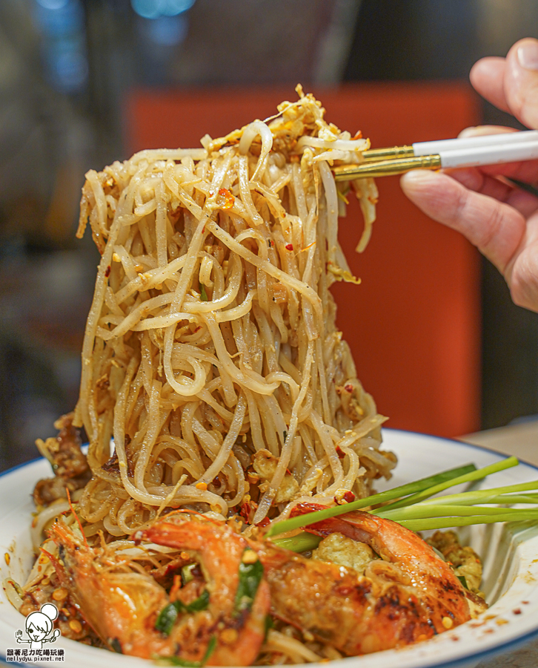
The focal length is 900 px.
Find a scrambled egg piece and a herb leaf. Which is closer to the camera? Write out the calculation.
Scrambled egg piece: pixel (459, 558), depth: about 35.9 cm
Herb leaf: pixel (247, 583), depth: about 27.1 cm
Depths: 27.1 < 35.9
Closer to the camera: herb leaf
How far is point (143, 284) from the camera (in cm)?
33.9
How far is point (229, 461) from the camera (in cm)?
34.5
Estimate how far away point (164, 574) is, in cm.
29.9
